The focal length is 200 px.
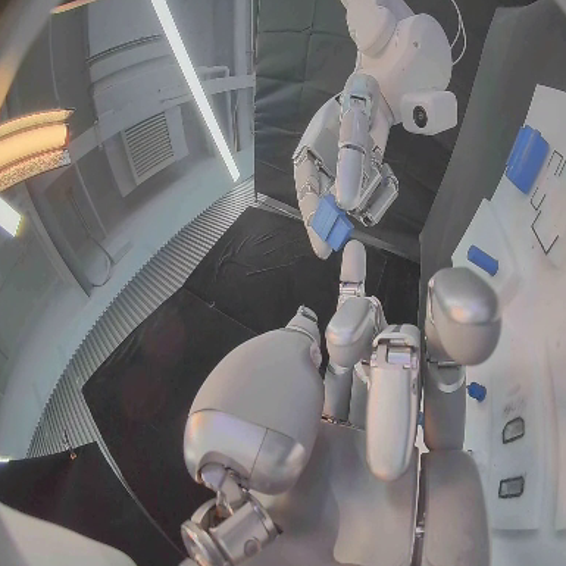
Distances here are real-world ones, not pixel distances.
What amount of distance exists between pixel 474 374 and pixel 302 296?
3.292 feet

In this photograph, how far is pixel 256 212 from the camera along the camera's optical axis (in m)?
1.692

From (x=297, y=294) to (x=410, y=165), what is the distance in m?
0.910

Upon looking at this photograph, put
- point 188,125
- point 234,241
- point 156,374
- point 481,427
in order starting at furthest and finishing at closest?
point 188,125
point 234,241
point 156,374
point 481,427

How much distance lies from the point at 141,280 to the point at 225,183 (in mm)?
1329

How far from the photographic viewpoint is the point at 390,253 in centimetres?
125.8

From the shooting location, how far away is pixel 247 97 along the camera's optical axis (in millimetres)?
2456

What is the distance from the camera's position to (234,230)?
161.3 centimetres

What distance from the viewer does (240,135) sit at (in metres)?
2.975

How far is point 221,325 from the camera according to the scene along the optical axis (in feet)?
3.712

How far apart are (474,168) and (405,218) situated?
100.0 cm

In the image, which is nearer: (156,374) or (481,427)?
(481,427)

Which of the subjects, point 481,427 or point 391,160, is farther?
point 391,160

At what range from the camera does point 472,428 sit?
119 mm

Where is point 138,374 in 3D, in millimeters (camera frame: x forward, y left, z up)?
(873, 772, -357)

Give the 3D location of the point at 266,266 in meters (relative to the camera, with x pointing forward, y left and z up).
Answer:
(1.315, 0.107, 0.086)

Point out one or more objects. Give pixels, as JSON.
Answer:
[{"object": "small flat blue block", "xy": [330, 224]}]

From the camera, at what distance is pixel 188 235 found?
1.718 meters
